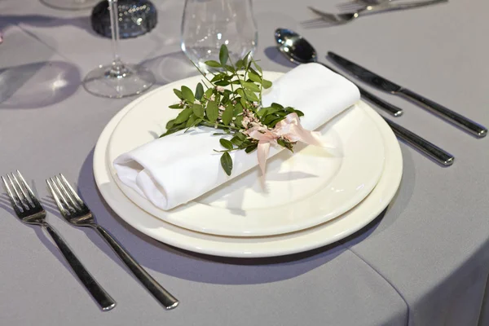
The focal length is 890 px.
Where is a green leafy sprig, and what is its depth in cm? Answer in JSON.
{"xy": [229, 105], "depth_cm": 88.3}
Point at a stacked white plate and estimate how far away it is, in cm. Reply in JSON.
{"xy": [243, 201], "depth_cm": 85.9}
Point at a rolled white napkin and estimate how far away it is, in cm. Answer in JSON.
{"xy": [195, 149], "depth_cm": 85.3}
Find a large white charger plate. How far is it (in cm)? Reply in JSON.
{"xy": [265, 241], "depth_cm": 81.0}
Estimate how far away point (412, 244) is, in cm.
85.5
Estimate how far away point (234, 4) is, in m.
1.136
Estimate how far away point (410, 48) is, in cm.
120.1
